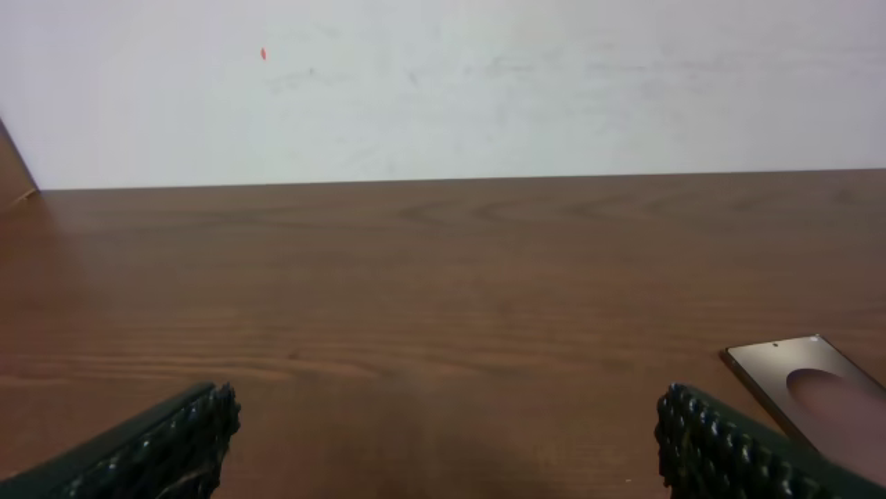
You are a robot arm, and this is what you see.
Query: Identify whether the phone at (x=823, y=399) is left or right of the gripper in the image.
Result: I'd say right.
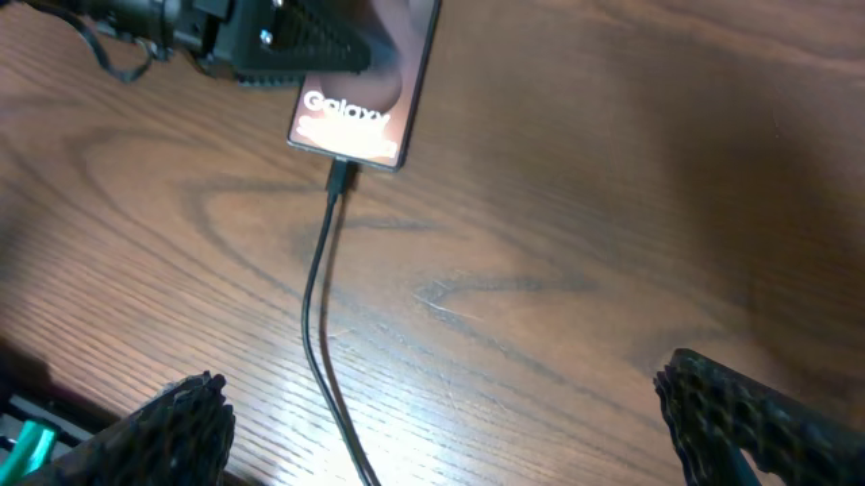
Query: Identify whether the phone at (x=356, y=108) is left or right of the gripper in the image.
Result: I'd say left.
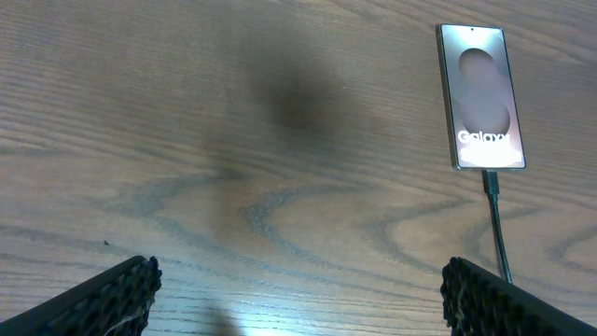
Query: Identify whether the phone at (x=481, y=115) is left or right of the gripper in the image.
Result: I'd say right.
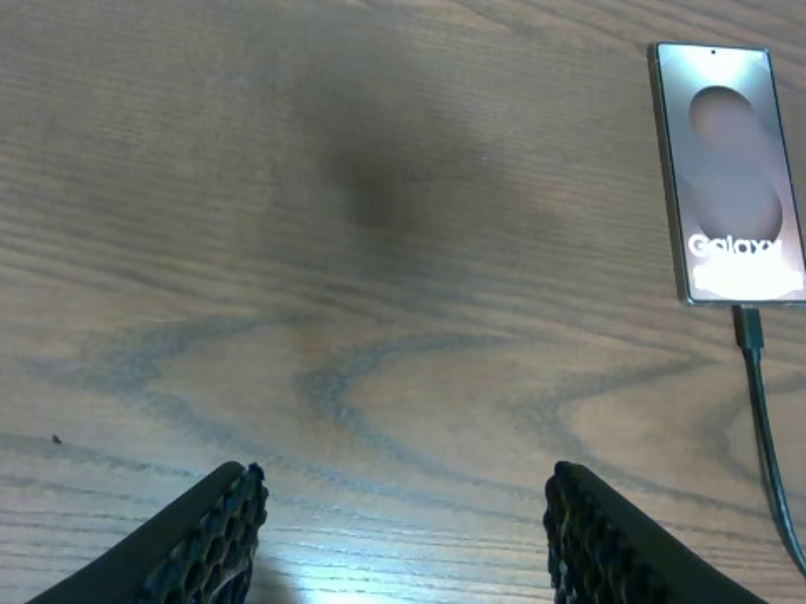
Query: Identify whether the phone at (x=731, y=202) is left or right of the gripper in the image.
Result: I'd say right.
